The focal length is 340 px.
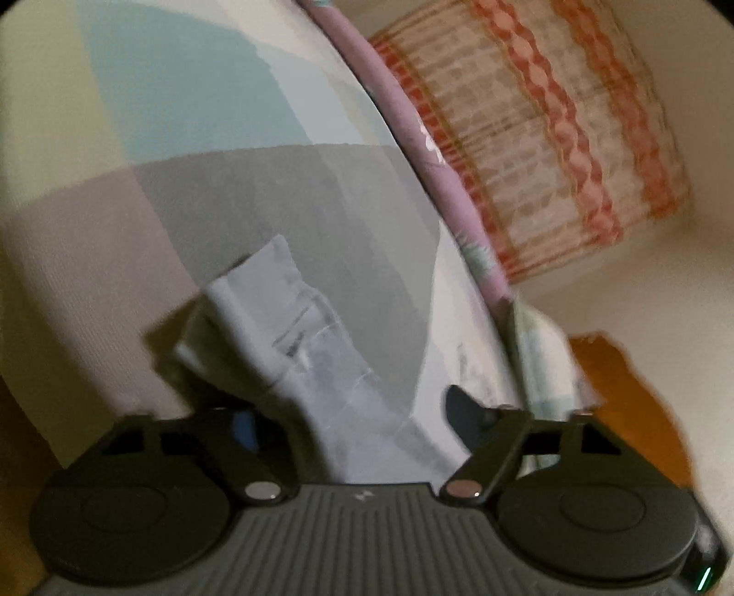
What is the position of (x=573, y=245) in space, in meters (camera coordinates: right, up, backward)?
(1.736, 0.516, -2.400)

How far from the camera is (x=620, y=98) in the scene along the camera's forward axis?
1.69 meters

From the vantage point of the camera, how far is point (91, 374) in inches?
3.09

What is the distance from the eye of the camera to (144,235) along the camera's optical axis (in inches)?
4.40

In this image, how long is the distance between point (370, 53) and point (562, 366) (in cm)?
117.0

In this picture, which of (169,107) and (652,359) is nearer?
(169,107)

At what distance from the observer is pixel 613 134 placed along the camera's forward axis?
1864 millimetres

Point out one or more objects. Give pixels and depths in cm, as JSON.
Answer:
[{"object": "bed", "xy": [275, 183], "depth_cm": 21.4}]

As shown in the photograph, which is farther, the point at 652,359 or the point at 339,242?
the point at 652,359

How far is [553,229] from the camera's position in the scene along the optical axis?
238.8 centimetres

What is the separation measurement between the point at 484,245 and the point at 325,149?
0.81 meters

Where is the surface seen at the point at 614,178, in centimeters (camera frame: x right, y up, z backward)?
(202.6, 104.5, -203.7)

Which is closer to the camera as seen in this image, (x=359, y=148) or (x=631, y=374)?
(x=359, y=148)

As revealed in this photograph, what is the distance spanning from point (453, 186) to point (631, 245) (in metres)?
2.44

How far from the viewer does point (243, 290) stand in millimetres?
125

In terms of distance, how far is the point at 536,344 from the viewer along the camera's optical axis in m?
0.98

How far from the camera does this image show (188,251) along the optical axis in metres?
0.13

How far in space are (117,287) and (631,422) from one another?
1.74 meters
